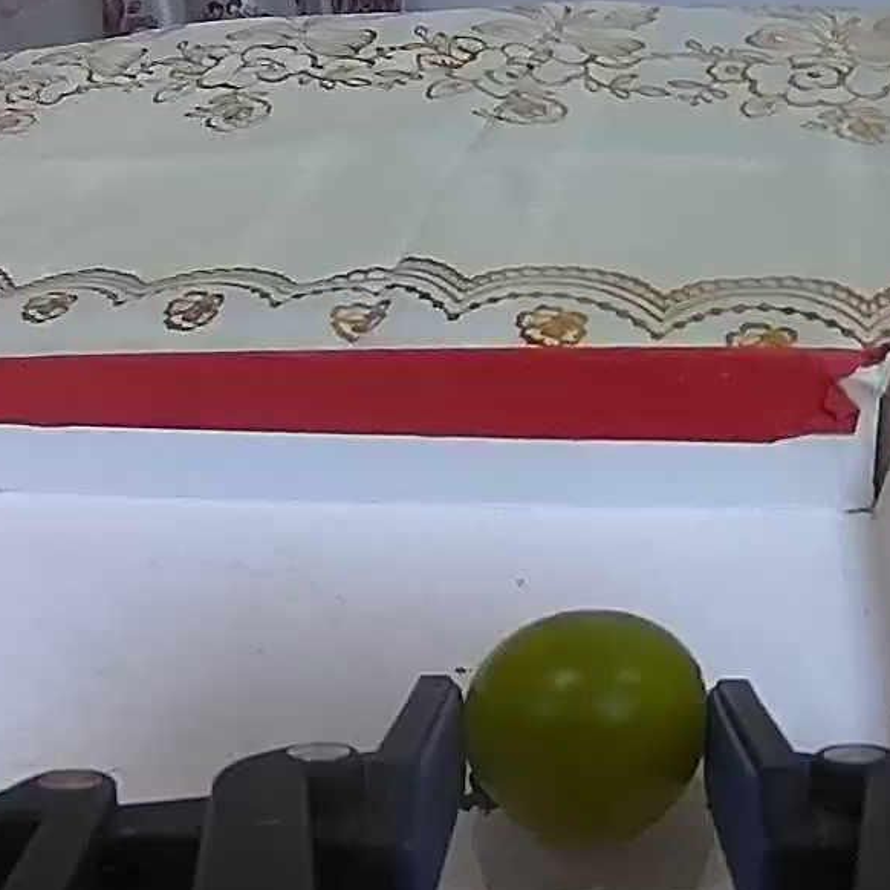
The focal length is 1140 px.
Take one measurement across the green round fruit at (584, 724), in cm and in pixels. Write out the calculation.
Physical size ≈ 3.0 cm
Opposite edges: (584, 610), (584, 846)
Size in pixels = 846 − 610 = 236 px
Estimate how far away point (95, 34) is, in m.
1.002
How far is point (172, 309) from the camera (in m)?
0.305
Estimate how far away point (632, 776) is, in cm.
13.1
